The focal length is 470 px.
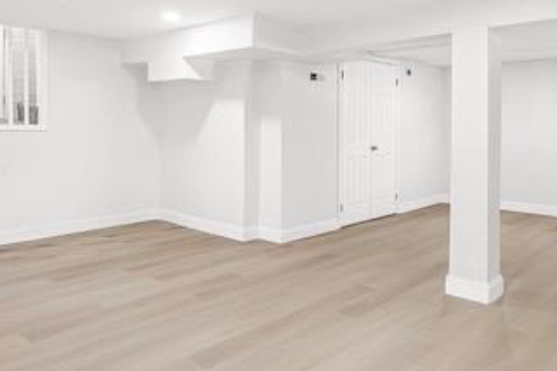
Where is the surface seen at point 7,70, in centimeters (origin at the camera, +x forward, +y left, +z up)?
(533, 301, 130)

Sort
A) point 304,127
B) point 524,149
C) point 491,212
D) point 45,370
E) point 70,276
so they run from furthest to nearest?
point 524,149 → point 304,127 → point 70,276 → point 491,212 → point 45,370

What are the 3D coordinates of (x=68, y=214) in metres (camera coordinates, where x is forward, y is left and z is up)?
(5.66, 2.46, -0.33)

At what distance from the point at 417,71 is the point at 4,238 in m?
5.97

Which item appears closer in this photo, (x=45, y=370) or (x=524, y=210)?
(x=45, y=370)

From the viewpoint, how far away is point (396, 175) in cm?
684

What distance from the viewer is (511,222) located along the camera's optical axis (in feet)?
20.1

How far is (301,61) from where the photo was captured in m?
5.25

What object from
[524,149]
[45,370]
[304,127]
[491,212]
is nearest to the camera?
[45,370]

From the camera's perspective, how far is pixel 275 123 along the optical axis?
523 cm

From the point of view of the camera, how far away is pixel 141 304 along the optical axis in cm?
344

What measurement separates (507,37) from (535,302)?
102 inches

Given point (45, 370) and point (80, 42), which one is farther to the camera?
point (80, 42)

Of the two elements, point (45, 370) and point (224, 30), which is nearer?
point (45, 370)

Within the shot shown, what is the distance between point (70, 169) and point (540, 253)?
5.23 m

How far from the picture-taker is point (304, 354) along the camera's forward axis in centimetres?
267

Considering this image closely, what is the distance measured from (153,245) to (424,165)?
4457 mm

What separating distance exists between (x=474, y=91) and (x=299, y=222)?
8.63 feet

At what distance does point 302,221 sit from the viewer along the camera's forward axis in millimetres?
5466

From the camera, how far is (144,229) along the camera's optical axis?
586cm

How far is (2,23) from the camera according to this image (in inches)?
194

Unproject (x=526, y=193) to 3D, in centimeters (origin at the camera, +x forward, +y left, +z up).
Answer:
(677, -362, -10)

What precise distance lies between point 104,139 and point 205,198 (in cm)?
146
